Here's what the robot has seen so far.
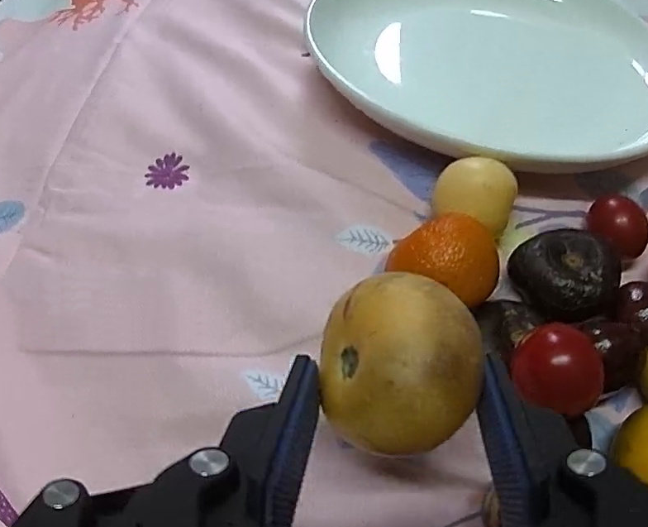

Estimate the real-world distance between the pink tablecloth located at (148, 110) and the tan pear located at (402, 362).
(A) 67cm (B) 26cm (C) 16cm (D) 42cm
B
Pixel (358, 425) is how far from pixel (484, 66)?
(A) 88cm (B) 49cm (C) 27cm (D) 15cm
C
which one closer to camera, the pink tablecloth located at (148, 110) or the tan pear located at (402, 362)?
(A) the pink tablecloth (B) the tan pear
B
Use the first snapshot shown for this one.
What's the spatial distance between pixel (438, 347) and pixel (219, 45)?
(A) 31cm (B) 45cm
A
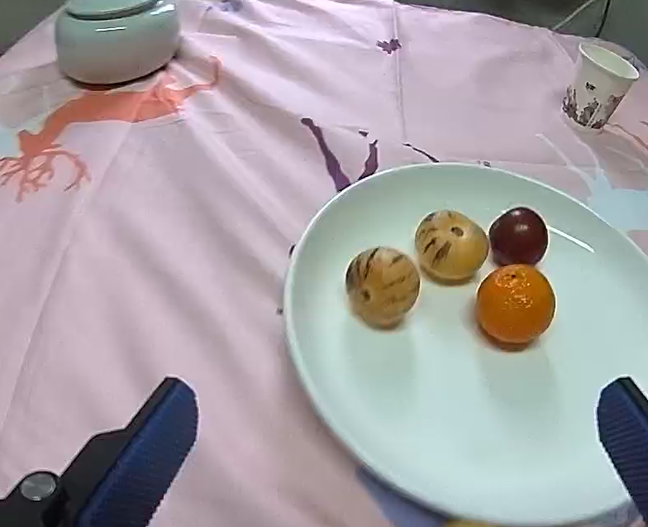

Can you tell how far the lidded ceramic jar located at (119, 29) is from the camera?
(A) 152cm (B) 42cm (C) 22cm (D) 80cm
B
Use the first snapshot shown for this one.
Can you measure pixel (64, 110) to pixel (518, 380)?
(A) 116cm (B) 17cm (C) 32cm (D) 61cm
C
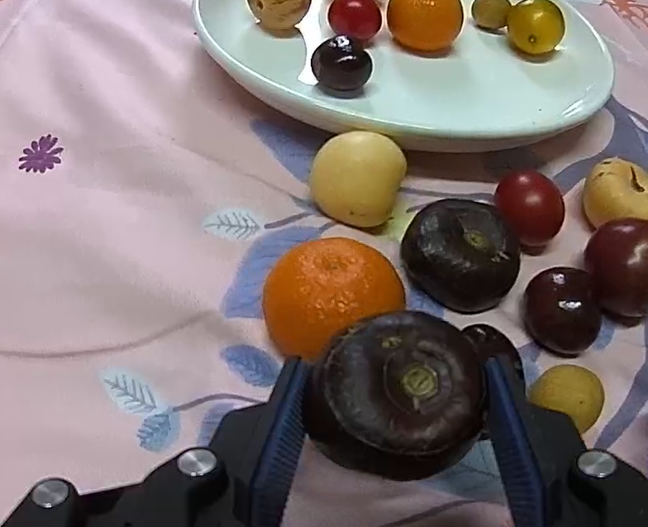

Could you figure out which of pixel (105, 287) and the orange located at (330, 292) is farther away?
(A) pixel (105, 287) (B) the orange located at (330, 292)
A
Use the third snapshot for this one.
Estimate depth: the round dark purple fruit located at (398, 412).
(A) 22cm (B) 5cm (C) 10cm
C
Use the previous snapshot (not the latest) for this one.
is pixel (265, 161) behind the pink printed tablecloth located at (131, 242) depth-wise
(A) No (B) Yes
B
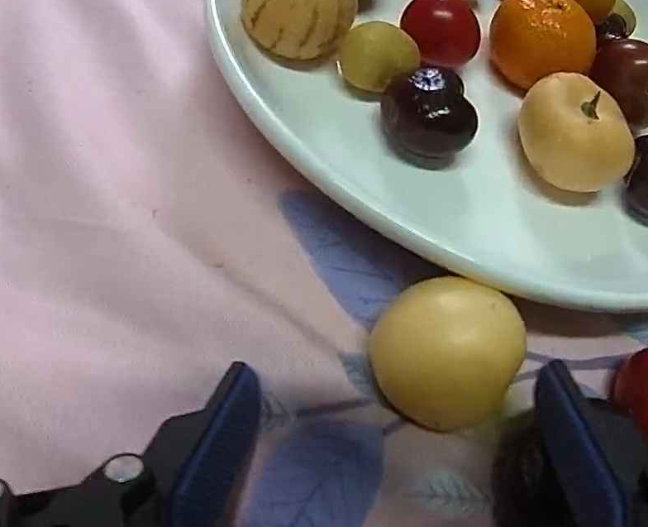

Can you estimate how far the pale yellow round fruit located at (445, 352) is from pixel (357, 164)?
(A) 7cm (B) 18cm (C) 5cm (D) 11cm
A
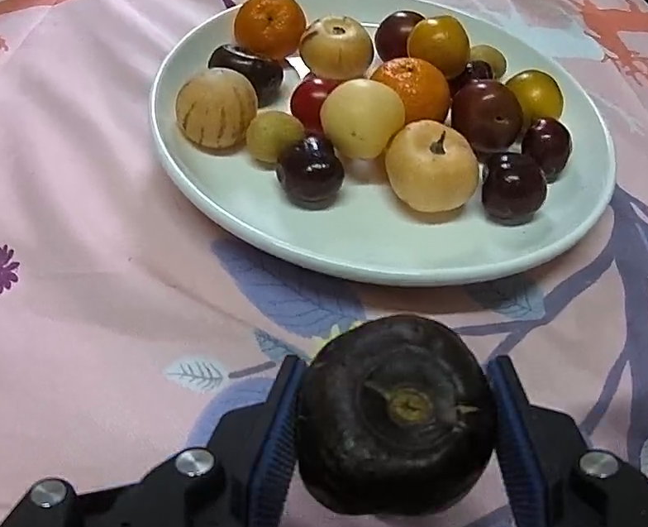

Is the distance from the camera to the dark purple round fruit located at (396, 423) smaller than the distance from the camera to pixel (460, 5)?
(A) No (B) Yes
B
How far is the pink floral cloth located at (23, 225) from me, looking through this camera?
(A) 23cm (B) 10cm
A
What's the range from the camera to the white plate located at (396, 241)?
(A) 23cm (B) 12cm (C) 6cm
A
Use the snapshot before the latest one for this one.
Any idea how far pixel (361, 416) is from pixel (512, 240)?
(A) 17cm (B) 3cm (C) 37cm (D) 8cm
D
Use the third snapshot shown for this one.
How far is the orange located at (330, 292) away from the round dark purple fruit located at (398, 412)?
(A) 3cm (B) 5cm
B
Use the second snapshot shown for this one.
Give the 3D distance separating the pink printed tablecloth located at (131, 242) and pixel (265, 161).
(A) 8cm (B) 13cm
B
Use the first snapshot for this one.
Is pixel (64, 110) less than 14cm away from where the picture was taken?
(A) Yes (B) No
B
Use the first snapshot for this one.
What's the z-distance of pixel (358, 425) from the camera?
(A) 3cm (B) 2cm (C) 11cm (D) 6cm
C
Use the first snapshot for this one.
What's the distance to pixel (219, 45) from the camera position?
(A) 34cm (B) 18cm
A
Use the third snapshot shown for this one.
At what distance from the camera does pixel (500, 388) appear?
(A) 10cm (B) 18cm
A
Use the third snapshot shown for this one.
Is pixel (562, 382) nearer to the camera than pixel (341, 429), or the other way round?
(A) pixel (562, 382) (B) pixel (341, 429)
B
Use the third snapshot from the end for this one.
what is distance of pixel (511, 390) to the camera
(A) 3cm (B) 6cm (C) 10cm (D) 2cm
C
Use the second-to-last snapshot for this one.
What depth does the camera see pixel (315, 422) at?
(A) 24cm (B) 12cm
B
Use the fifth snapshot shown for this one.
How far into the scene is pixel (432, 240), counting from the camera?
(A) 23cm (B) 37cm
A
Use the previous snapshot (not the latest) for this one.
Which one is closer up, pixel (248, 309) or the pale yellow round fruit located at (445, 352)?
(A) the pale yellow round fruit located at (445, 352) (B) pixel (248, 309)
A
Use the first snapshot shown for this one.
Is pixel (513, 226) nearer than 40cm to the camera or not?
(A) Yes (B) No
A
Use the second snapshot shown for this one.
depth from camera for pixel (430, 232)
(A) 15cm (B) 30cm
B
